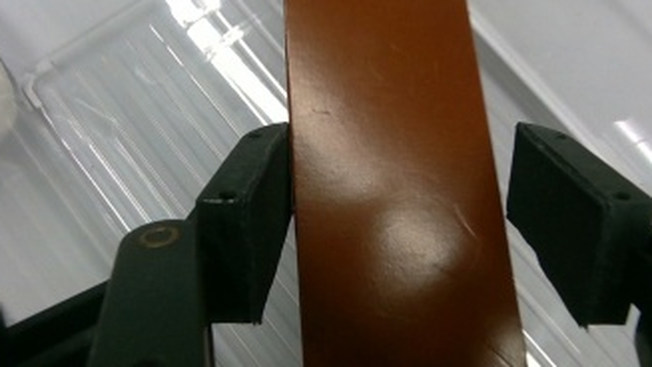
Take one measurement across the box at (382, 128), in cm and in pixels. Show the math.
True size ≈ 4.2 cm
Edges: (291, 134), (487, 122)
Apparent size = √((487 − 291)² + (134 − 122)²) = 196 px
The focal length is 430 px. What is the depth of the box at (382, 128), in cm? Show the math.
Distance = focal length × true size / apparent size = 430 × 4.2 / 196 = 9.2 cm
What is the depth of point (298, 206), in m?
0.09
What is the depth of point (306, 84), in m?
0.10
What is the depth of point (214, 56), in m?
0.16
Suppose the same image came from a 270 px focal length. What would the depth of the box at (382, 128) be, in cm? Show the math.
Distance = focal length × true size / apparent size = 270 × 4.2 / 196 = 5.8 cm
